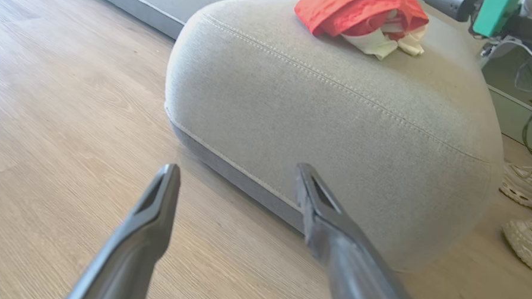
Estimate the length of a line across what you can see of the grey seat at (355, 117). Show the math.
True size ≈ 54.2 cm
Edge pixels: (176, 41), (501, 180)
Size in the image = √((501 - 176)² + (180 - 41)²) = 353 px
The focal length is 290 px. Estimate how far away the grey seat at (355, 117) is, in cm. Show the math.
Depth = focal length × true size / size in the image = 290 × 54.2 / 353 = 44.5 cm
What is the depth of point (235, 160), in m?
0.543
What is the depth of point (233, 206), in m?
0.617
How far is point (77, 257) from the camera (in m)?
0.461
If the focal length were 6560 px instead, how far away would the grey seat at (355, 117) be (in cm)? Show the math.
Depth = focal length × true size / size in the image = 6560 × 54.2 / 353 = 1007.2 cm
